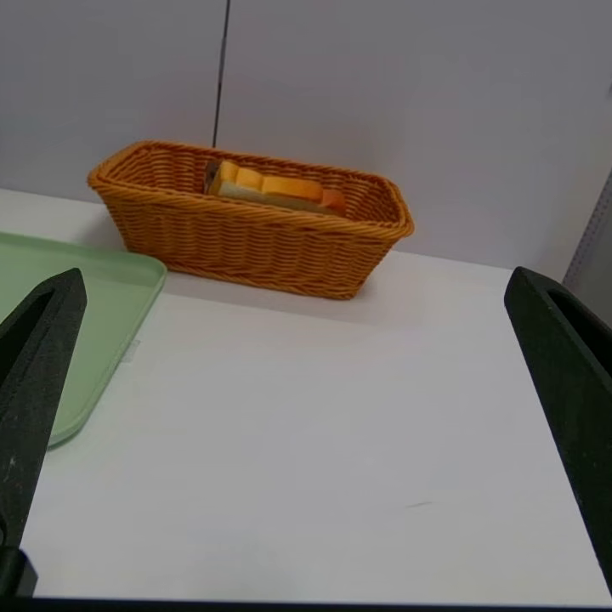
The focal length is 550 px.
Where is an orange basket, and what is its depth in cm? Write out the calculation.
Position in the image: (235, 240)
Edges: (101, 196), (394, 242)
Size in the image = √((394 − 101)² + (242 − 196)²) = 297 px
Real size ≈ 25.5 cm
Distance = focal length × real size ÷ size in the image = 550 × 25.5 ÷ 297 = 47.2 cm
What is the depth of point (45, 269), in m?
0.497
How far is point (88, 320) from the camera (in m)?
0.431
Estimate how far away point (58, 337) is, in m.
0.102
